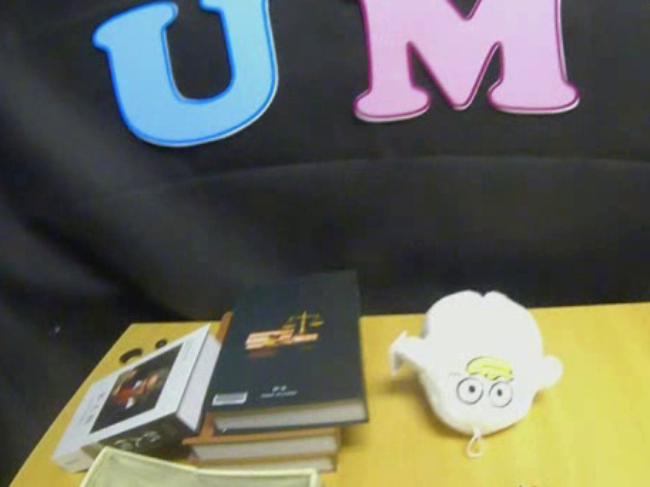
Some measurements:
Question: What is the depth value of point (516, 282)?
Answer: 78.8 cm

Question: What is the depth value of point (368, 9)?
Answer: 61.4 cm

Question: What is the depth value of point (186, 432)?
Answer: 44.4 cm

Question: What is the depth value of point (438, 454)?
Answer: 45.1 cm

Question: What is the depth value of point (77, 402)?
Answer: 67.9 cm

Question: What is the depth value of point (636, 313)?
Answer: 62.7 cm

